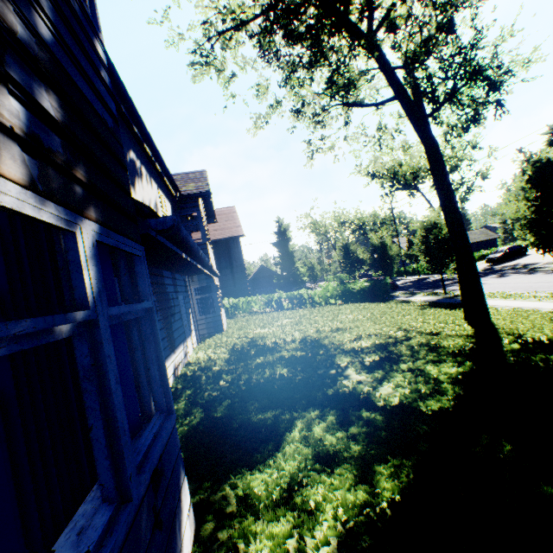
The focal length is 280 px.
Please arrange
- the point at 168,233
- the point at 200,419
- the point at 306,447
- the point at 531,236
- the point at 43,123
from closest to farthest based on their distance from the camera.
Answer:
1. the point at 43,123
2. the point at 168,233
3. the point at 306,447
4. the point at 200,419
5. the point at 531,236

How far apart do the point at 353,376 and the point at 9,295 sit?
18.2 feet

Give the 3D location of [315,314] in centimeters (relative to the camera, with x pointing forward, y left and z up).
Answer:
(1798, -256, -244)

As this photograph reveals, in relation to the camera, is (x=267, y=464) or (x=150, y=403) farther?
(x=267, y=464)

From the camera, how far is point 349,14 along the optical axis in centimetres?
1117

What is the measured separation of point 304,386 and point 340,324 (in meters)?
7.66

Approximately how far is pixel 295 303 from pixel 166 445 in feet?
68.8

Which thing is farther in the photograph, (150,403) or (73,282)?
(150,403)

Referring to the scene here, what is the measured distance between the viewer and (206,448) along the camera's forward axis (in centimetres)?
368

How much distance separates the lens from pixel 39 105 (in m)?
1.32

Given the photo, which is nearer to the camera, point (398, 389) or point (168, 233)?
point (168, 233)

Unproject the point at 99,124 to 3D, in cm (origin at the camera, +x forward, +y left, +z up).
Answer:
(207, 133, 114)

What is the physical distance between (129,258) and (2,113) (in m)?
1.52

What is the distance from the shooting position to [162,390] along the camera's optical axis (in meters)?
2.46

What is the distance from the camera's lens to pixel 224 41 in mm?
13969

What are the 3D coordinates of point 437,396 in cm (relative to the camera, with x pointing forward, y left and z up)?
(423, -247, -183)

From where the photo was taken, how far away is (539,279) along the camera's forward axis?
63.9ft

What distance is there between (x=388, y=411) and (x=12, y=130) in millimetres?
4606

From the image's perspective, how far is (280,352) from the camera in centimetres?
839

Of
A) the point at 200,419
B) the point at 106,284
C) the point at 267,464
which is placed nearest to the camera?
the point at 106,284

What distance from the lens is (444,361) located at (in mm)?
5719

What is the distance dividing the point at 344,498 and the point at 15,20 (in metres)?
3.94

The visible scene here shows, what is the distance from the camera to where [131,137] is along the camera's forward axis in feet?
24.8
